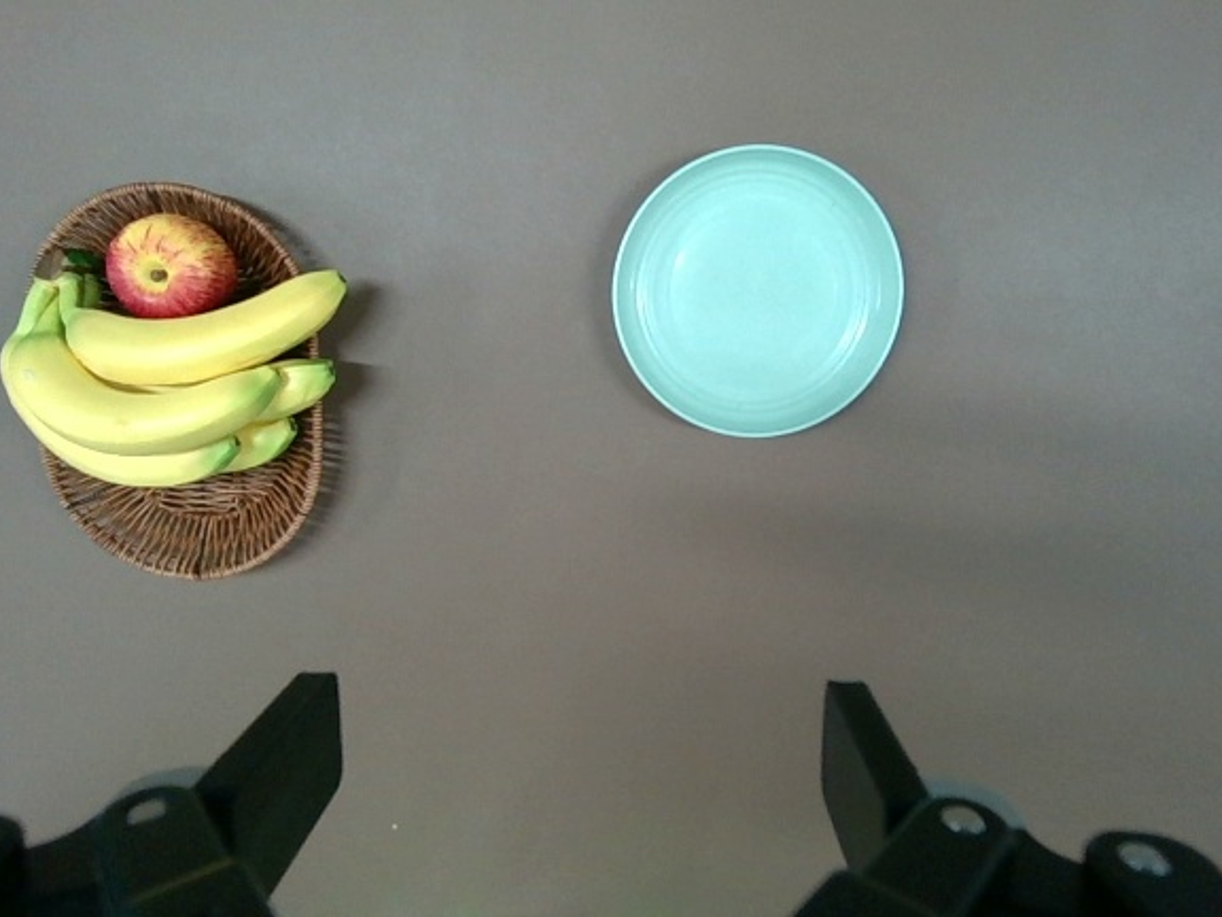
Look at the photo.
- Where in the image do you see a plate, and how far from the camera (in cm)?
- (756,289), 58.3 cm
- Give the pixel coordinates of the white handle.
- no white handle in view
